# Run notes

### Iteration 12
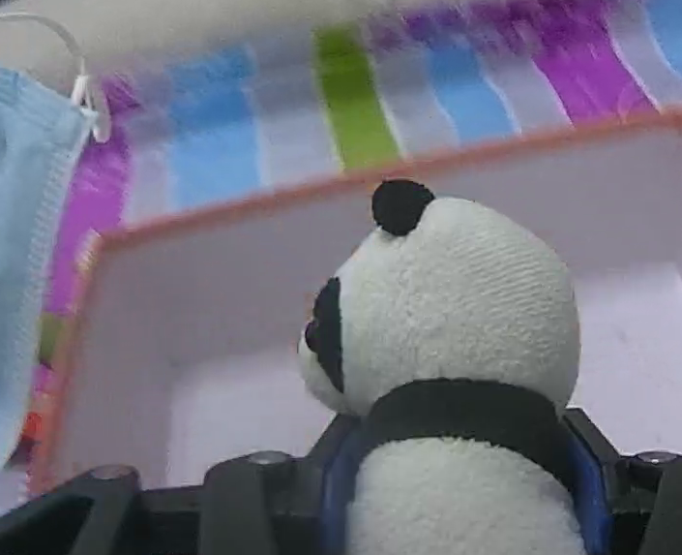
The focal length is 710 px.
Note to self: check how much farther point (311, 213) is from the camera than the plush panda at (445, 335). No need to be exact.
around 0.27 m


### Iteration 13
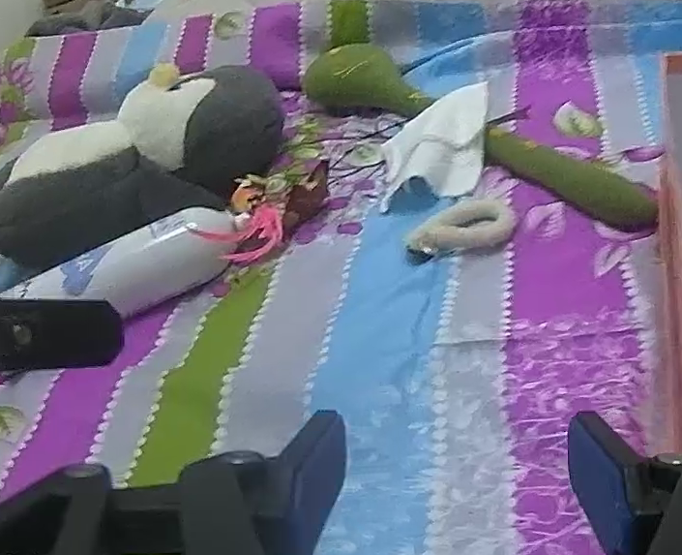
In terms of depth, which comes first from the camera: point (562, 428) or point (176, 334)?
point (562, 428)

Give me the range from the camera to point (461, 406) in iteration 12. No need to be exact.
around 0.11 m

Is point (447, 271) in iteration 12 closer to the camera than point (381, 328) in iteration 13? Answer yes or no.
yes

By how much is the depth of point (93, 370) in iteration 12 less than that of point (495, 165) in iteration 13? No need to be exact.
0.22 m

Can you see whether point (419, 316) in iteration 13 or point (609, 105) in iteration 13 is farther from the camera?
point (609, 105) in iteration 13

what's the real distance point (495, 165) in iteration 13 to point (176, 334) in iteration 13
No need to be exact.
around 0.29 m

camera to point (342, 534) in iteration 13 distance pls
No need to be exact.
around 0.34 m

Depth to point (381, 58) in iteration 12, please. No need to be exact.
around 0.62 m

